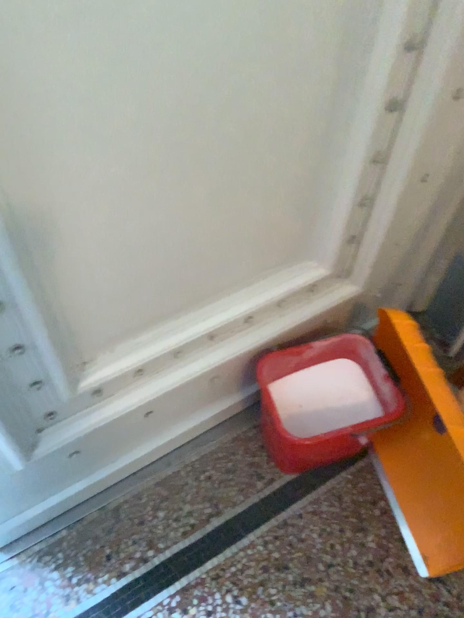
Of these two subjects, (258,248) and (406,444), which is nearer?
(258,248)

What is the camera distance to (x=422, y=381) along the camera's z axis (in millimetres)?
1099

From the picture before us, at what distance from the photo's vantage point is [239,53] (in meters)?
0.64

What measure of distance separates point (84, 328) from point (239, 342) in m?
0.38

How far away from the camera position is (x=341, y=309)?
1.35 m

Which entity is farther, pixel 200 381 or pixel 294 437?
pixel 200 381

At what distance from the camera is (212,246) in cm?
89

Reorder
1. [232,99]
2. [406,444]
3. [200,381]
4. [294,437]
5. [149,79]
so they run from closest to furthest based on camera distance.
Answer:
[149,79] → [232,99] → [294,437] → [200,381] → [406,444]

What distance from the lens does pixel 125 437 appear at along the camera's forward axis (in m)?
1.17

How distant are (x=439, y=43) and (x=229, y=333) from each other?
655 millimetres

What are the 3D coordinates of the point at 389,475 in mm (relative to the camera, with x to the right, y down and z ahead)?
(395, 433, 1280)

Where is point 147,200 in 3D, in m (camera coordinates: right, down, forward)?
(-0.12, -0.15, 0.73)

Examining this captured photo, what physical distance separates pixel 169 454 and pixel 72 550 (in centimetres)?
30

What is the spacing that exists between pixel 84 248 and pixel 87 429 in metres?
0.46

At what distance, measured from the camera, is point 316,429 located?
1140 millimetres

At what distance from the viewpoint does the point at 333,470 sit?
1.29 metres

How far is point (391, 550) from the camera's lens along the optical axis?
1185mm

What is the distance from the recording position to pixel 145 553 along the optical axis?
3.82ft

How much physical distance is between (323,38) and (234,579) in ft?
3.52

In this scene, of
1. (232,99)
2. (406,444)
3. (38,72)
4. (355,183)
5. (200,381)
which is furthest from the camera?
(406,444)

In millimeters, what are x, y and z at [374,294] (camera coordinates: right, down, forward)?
(390, -22, 1392)

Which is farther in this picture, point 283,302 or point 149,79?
point 283,302

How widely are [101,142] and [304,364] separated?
78 centimetres
